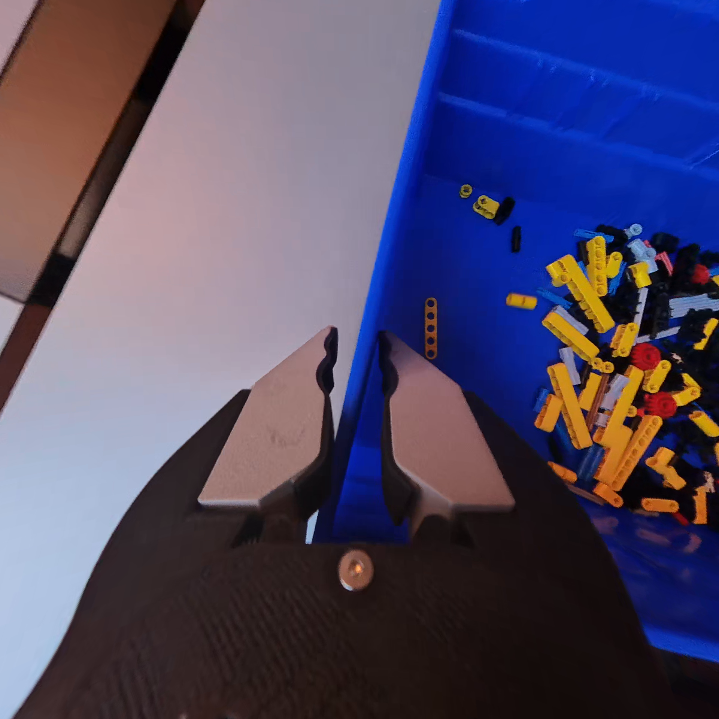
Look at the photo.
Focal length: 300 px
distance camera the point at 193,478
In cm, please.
Maybe 6.8cm.

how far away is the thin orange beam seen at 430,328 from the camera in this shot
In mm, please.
It's roughly 206mm from the lens.

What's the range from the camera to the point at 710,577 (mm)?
It's 138mm away.

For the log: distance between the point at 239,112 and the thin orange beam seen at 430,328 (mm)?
That's roughly 209mm.

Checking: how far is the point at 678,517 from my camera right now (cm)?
19.6cm.

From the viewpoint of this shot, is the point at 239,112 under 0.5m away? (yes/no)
Yes.

